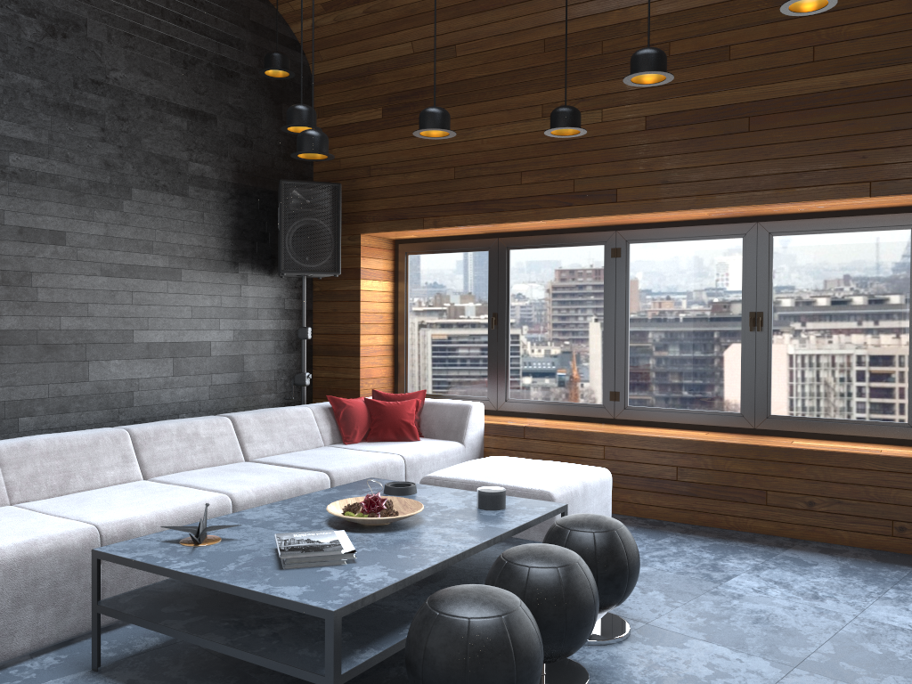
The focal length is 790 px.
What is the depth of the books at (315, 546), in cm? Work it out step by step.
Edge pixels: (279, 552), (354, 546)
Physical span ≈ 26.6 cm
Span in pixels = √((354 - 279)² + (552 - 546)²) = 75 px
Distance from the camera = focal length · physical span / span in pixels = 790 · 26.6 / 75 = 280.2 cm
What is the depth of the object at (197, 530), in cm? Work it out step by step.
Edge pixels: (162, 527), (239, 524)
Physical span ≈ 28.4 cm
Span in pixels = √((239 - 162)² + (527 - 524)²) = 77 px
Distance from the camera = focal length · physical span / span in pixels = 790 · 28.4 / 77 = 291.4 cm
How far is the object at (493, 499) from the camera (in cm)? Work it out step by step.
Edge pixels: (477, 498), (505, 498)
Physical span ≈ 12.4 cm
Span in pixels = 505 - 477 = 28 px
Distance from the camera = focal length · physical span / span in pixels = 790 · 12.4 / 28 = 349.9 cm
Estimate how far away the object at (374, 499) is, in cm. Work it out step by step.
Edge pixels: (371, 480), (371, 517)
Physical span ≈ 15.2 cm
Span in pixels = 517 - 480 = 37 px
Distance from the camera = focal length · physical span / span in pixels = 790 · 15.2 / 37 = 324.5 cm
